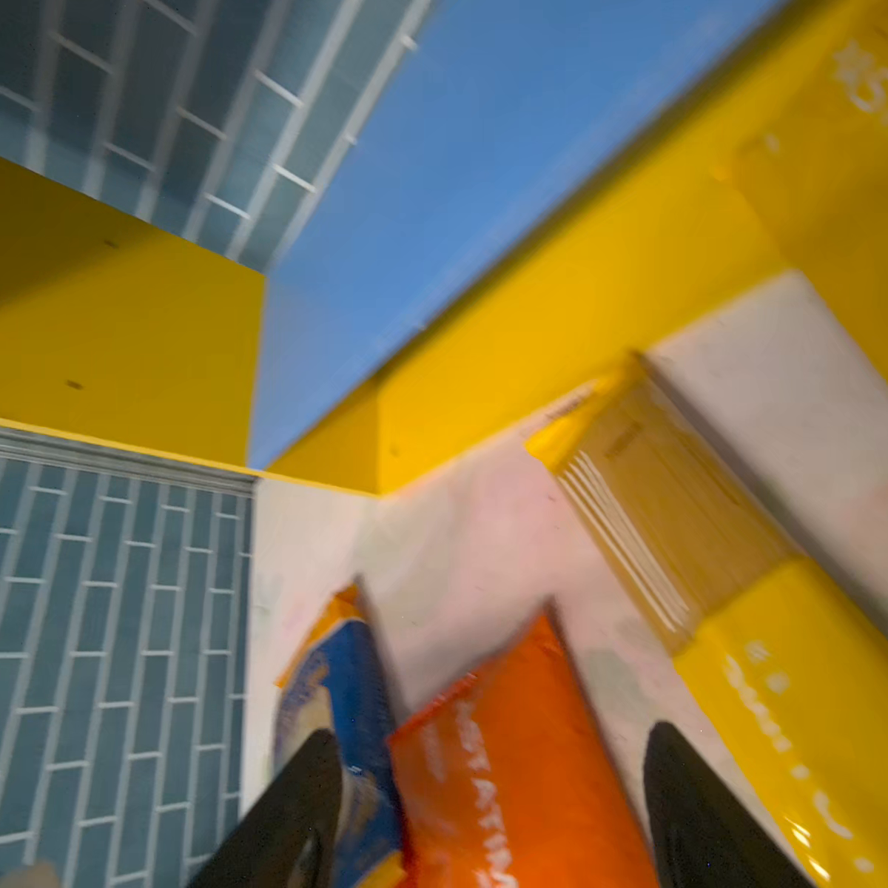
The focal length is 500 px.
- camera depth of the orange bag at (518,812) (inches): 11.0
- the orange bag at (518,812) left/right from fingers (inches; positive means left): -0.8
- wrist frame vert delta from the gripper axis to the orange bag at (518,812) (inches; positive means up): -7.9
